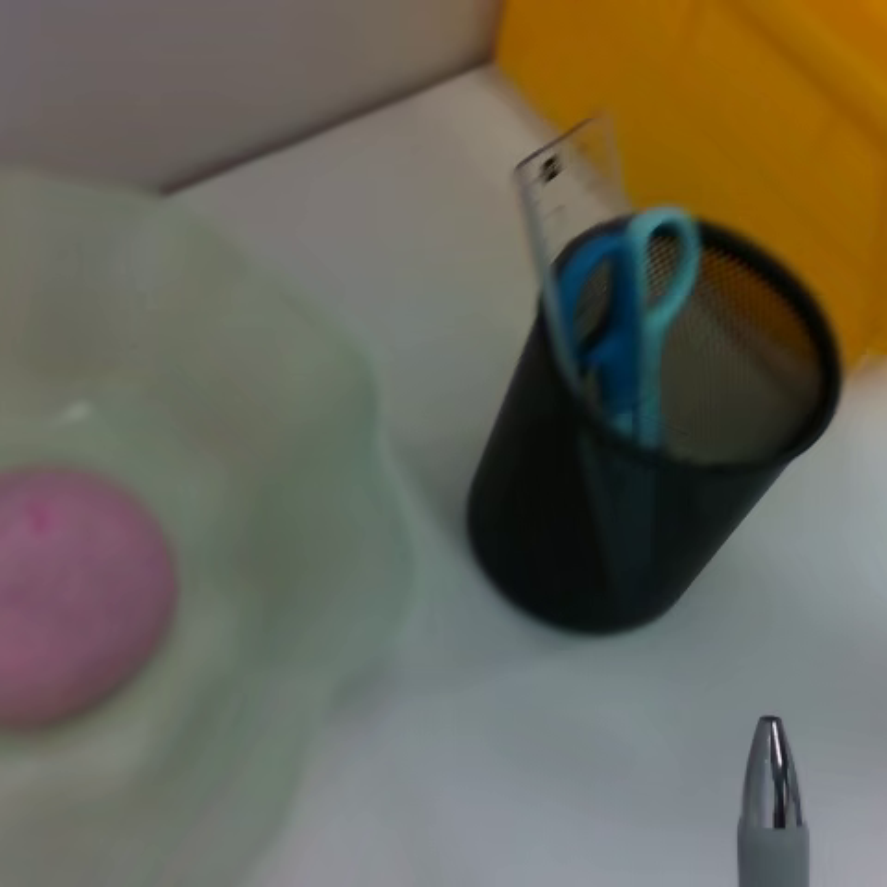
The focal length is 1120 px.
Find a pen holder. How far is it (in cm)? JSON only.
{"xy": [643, 483], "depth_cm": 28.4}
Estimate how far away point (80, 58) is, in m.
0.349
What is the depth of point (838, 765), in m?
0.349
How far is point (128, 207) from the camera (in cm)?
33.8
